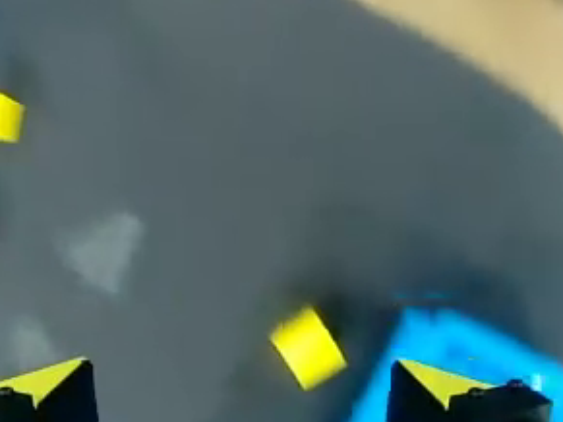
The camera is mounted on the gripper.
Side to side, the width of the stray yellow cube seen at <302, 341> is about 3 cm.
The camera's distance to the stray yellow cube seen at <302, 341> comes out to 23 cm.
